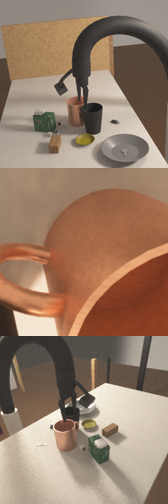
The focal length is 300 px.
> How far is the spot at column 8, row 312 from where the picture was taken?
15.7 cm
> Am I right that the spot at column 0, row 246 is closer to the camera than the mug at column 144, row 310, or not?
yes
> What's the depth of the spot at column 119, row 260 in this frame?
10.1 cm
> How far away does the spot at column 81, row 219 sit from the point where this was shot?
15.6 cm
> What depth would a depth sensor at the camera report for the spot at column 64, row 213?
18.5 cm
